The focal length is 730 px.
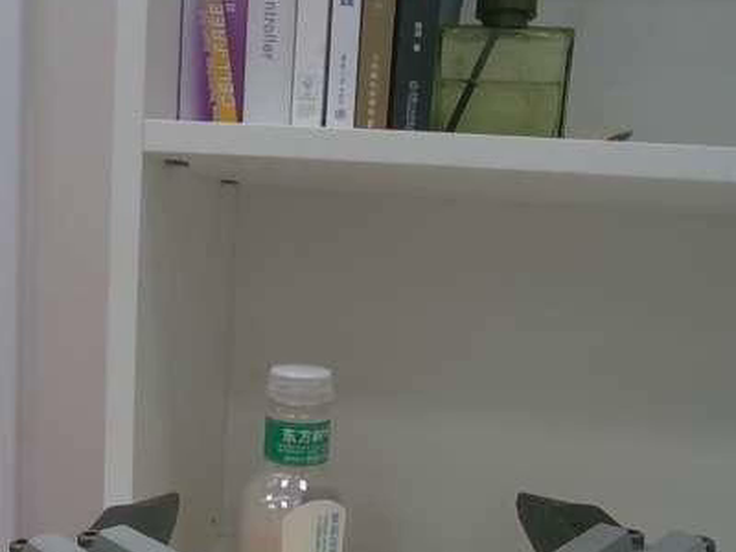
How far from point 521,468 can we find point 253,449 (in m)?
0.24

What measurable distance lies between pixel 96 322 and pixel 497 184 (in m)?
0.40

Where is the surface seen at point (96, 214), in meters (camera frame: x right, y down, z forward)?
(-0.254, -0.058, 0.665)

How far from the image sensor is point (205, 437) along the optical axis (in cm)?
58.1

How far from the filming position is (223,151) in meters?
0.41

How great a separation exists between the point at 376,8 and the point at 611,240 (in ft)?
0.98

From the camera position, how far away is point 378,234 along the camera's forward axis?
2.107 ft

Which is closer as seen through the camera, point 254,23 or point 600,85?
point 254,23

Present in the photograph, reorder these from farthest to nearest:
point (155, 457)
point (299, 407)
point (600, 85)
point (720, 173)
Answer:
point (600, 85) > point (155, 457) > point (299, 407) > point (720, 173)

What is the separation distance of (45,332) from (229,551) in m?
0.27

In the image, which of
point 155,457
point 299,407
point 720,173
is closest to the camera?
point 720,173

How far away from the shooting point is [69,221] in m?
0.67

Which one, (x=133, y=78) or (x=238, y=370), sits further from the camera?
(x=238, y=370)

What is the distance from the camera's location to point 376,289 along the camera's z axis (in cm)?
64.5

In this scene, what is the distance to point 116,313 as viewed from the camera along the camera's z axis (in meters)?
0.41

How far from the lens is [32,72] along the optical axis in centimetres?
66.2

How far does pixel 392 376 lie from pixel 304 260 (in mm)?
130

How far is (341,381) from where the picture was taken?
64.9 centimetres

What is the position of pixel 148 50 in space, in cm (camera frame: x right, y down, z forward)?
(-12.4, -12.7, 41.1)

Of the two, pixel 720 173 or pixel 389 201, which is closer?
pixel 720 173

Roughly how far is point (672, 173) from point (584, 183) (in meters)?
0.05

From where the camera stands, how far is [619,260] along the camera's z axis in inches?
24.94

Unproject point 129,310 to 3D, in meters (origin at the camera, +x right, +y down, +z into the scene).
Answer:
(-0.139, 0.020, 0.411)
